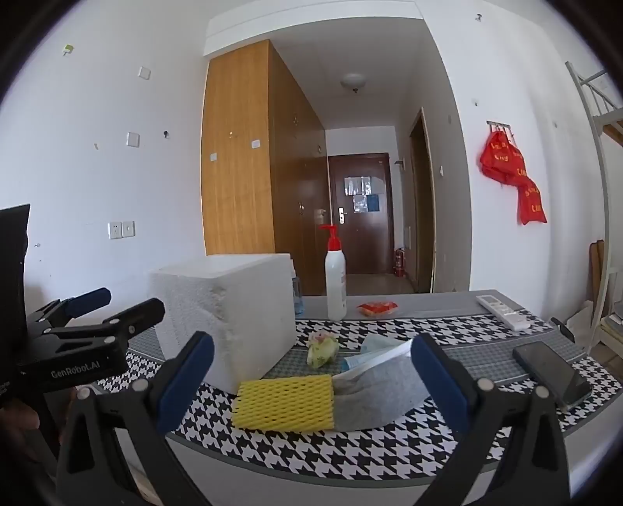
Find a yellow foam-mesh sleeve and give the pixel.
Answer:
(284, 403)

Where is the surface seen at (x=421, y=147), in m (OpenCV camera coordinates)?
(1.314, -1.404, 2.384)

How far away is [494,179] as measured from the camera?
1060mm

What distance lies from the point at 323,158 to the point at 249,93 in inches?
86.34

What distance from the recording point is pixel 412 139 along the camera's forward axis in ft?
7.91

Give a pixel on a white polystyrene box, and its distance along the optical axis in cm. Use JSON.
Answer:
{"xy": [234, 311], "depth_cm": 25.9}

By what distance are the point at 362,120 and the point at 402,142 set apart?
757 millimetres

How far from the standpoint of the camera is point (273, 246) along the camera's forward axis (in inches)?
62.72

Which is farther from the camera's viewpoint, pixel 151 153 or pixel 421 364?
pixel 151 153

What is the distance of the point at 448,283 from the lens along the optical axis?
5.378 feet

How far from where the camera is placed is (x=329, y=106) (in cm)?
277.9

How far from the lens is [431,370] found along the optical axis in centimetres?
8.2

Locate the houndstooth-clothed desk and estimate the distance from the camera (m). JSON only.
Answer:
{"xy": [351, 455], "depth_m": 0.170}

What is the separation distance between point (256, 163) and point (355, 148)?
272.7 cm

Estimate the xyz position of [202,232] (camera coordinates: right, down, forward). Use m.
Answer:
(-0.835, -0.244, 1.679)

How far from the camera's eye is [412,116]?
218.1 centimetres

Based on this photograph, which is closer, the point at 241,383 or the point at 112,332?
the point at 112,332

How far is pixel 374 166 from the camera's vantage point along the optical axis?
3.63 metres

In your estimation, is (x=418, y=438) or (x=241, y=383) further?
(x=241, y=383)

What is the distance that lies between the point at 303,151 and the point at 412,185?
4.844 ft
